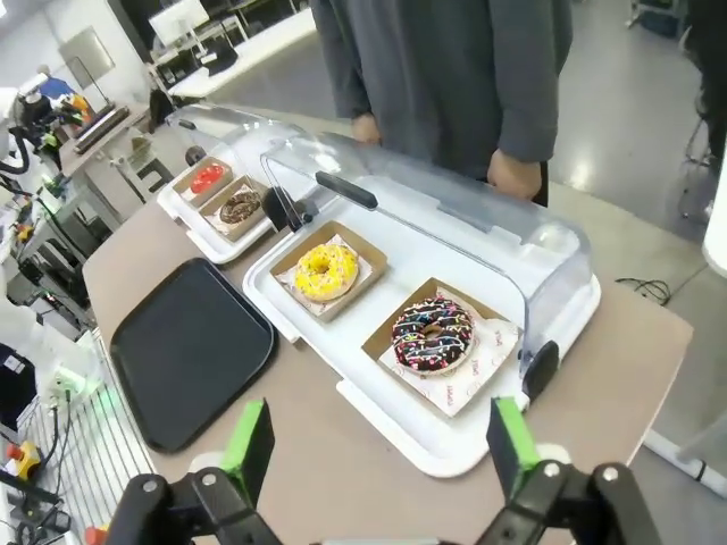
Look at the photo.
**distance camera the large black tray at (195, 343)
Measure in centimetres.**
62 centimetres

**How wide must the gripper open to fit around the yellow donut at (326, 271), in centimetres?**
9 centimetres

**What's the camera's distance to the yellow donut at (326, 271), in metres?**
0.60 metres

